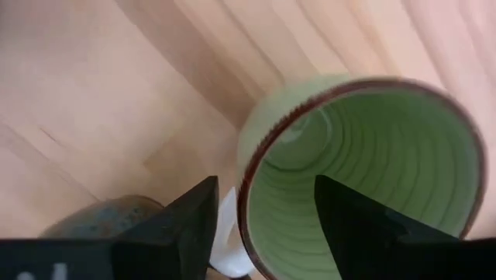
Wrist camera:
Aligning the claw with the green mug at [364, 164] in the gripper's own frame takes 49 mm right and 0 mm up.
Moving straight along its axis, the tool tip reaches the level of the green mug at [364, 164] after 19 mm.
